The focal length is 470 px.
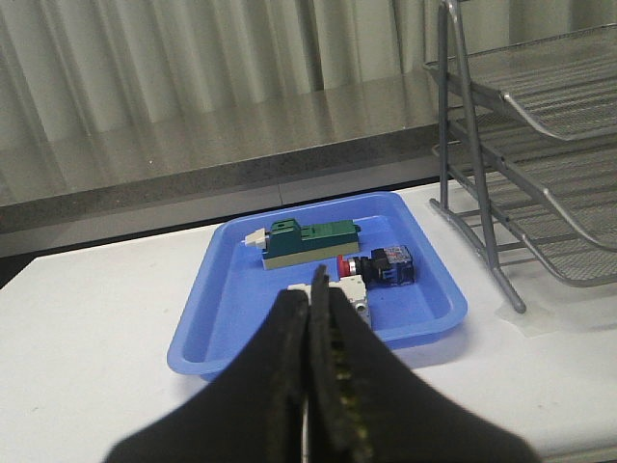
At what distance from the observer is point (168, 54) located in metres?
1.294

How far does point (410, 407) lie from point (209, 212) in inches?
28.57

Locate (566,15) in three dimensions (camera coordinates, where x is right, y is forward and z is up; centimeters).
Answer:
(68.4, 126.8, 51.6)

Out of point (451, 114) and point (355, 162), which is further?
point (355, 162)

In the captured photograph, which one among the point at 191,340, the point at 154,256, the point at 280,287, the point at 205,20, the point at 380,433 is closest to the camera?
the point at 380,433

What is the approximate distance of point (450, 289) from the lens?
421 mm

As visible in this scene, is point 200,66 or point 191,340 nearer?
point 191,340

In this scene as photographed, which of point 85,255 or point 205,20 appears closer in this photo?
point 85,255

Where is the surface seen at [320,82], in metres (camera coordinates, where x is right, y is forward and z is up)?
(0.031, 1.323, 0.357)

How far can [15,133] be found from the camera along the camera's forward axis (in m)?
1.261

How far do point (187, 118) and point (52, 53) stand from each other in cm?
37.4

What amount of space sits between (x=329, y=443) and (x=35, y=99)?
4.658 feet

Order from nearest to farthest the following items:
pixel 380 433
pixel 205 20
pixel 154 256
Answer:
pixel 380 433
pixel 154 256
pixel 205 20

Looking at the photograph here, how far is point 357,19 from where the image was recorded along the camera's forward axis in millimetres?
1227

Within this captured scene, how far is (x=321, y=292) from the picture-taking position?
0.370 feet

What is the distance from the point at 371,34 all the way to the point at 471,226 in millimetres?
823

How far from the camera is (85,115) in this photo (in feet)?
4.242

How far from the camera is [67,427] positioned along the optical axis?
0.397 m

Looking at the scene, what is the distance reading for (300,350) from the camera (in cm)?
9.1

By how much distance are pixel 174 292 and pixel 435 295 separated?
316 millimetres

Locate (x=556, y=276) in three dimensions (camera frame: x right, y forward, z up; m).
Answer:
(0.196, 0.378, -0.053)

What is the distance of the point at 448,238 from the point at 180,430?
0.541 m

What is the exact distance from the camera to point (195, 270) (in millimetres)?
626
